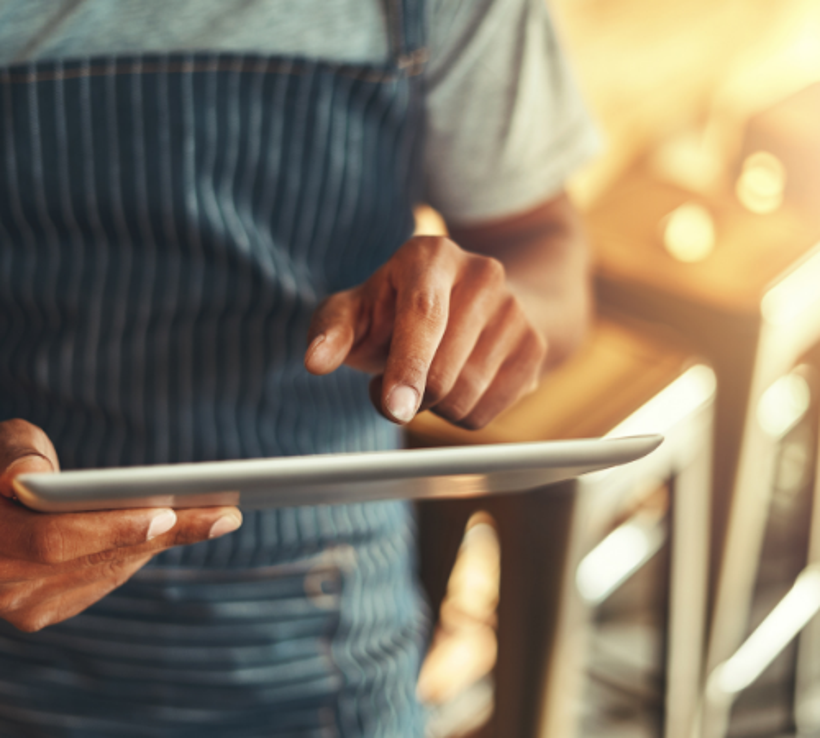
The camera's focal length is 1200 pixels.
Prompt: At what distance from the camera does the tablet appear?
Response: 430 mm

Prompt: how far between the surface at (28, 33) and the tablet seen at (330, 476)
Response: 299 mm

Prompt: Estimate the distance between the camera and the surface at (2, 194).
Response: 601 mm

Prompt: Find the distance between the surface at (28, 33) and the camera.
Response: 584 mm

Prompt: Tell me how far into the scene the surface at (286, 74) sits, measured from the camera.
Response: 628 mm

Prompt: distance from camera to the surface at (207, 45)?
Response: 610 mm

